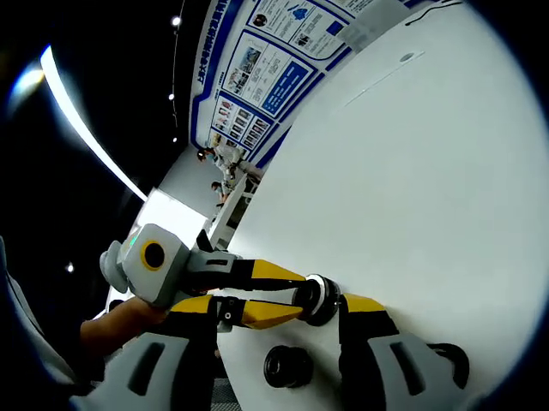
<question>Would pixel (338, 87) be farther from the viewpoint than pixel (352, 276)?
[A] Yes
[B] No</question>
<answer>A</answer>
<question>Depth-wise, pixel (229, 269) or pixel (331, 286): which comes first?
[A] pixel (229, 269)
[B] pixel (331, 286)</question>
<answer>B</answer>
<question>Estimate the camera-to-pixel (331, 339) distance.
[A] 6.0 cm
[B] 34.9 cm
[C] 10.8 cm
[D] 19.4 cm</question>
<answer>C</answer>
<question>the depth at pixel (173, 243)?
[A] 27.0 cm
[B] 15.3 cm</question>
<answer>B</answer>
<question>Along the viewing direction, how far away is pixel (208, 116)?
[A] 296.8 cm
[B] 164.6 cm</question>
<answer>A</answer>
